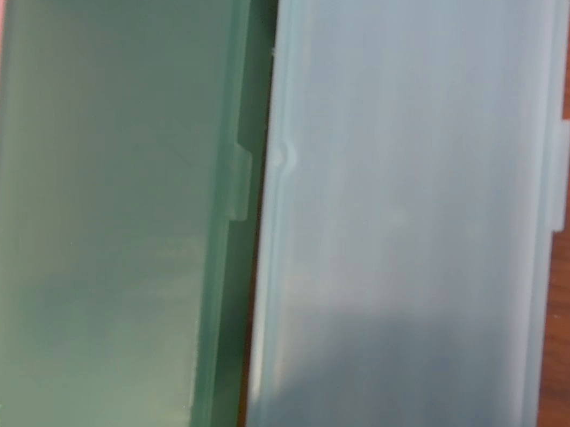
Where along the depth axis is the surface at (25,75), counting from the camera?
Somewhere near 0.133 meters.
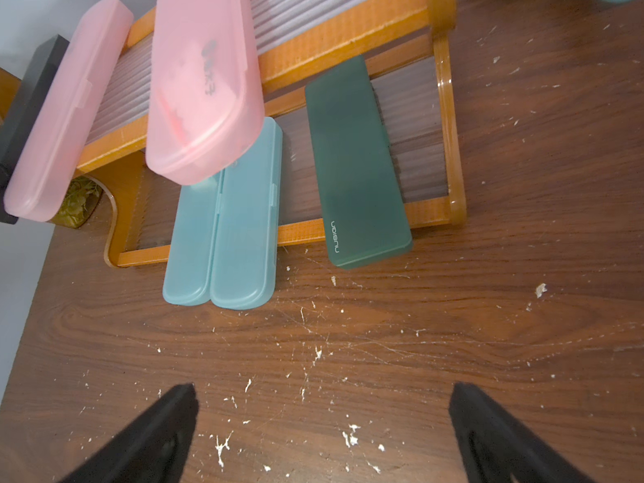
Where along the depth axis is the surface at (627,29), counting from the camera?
Somewhere near 0.228 meters.
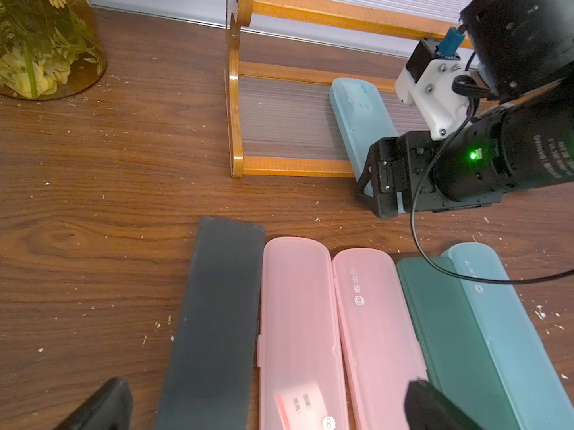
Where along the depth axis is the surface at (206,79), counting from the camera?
Somewhere near 0.409 meters.
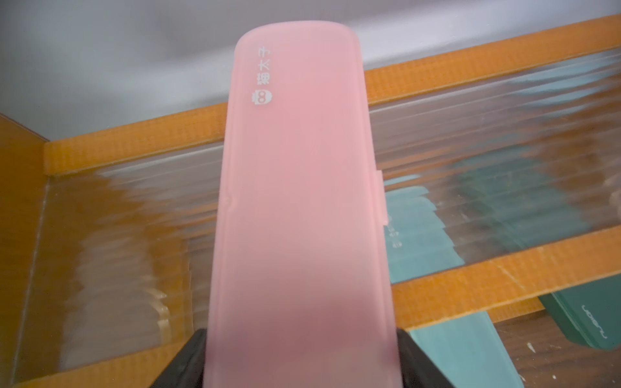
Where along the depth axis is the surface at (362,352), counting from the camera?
Somewhere near 0.076 meters.
